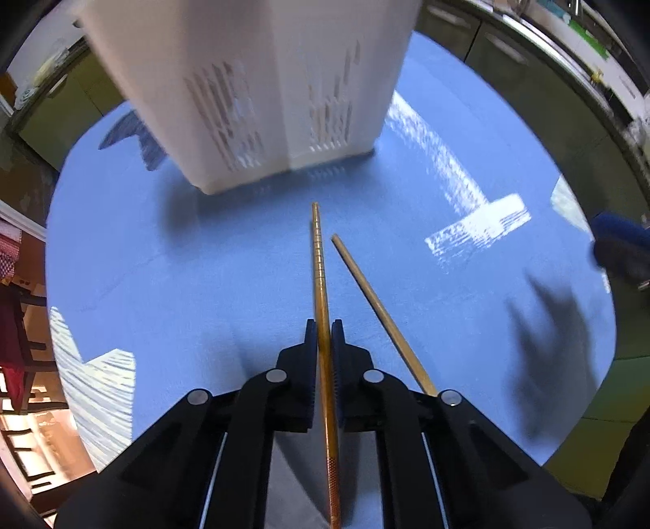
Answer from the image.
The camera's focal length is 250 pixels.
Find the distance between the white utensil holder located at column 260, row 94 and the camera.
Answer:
0.094 m
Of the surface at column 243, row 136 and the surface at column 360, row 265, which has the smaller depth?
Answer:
The surface at column 243, row 136
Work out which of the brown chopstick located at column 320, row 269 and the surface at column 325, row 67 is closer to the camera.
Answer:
The surface at column 325, row 67
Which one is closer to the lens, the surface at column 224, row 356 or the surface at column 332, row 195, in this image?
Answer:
The surface at column 224, row 356
